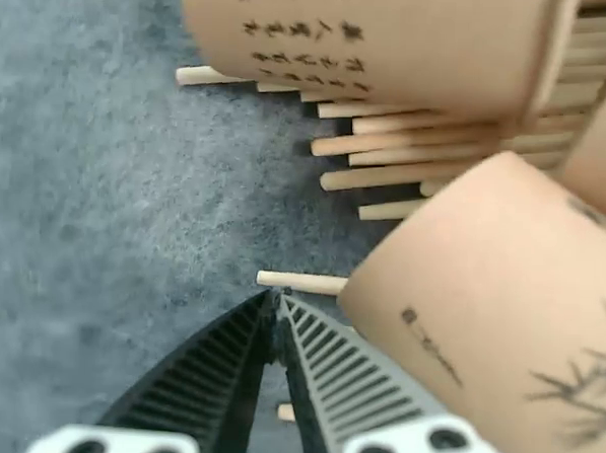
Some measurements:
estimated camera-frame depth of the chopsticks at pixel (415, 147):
14.5 cm
